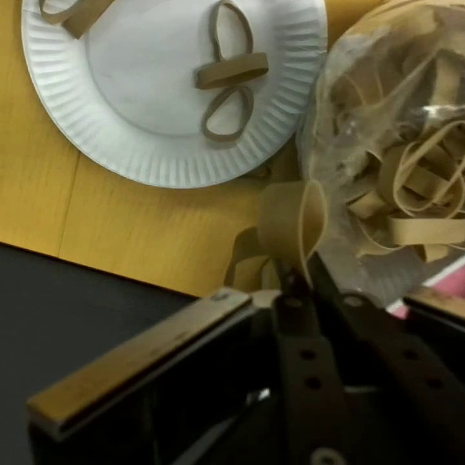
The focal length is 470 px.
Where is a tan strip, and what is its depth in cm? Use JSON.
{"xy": [227, 73], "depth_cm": 36.7}
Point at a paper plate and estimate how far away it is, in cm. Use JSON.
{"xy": [123, 102], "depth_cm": 39.3}
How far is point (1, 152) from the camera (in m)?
0.432
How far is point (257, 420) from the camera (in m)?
0.087
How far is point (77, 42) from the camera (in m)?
0.365
